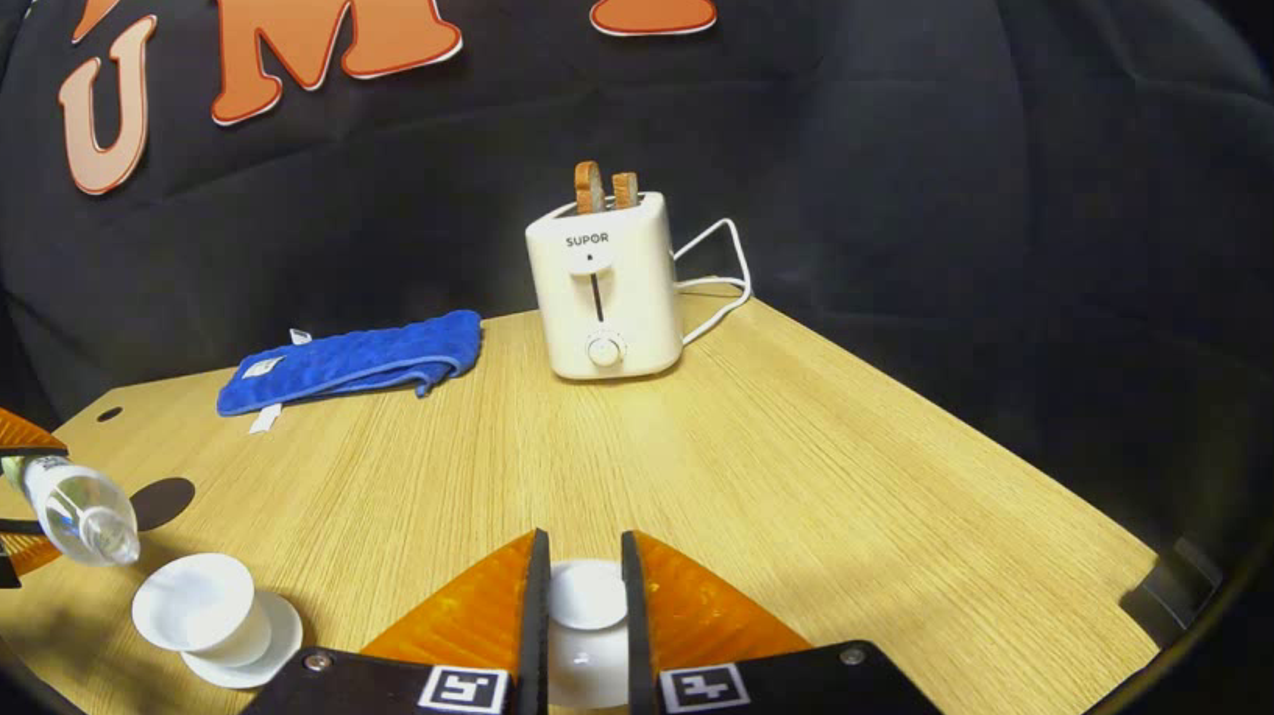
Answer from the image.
<question>To tow the folded blue cloth at pixel column 356, row 360 further from the centre of the photo, which side of it should the rope be tied to, right or left?</question>
<answer>left</answer>
<question>Which direction, right or left, would you tug the folded blue cloth at pixel column 356, row 360 to get it nearer the middle of the image?</question>
<answer>right</answer>
<question>If a scanner read this picture from top to bottom, which of the cream toaster or the white teacup lid would get scanned first?</question>
<answer>the cream toaster</answer>
<question>To stretch a string straight from the camera to one object, which needs the longer string, the cream toaster or the white teacup lid?</question>
<answer>the cream toaster</answer>
